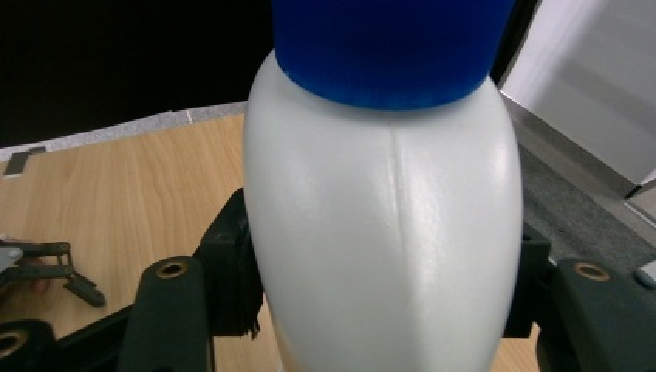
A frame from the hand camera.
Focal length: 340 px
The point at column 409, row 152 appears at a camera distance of 6.1 centimeters.
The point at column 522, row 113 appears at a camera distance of 158.5 centimeters.
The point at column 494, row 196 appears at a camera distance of 6.3 centimeters.
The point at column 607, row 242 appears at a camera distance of 115.8 centimeters.
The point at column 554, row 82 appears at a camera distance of 141.7 centimeters.
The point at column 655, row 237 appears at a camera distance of 117.5 centimeters.
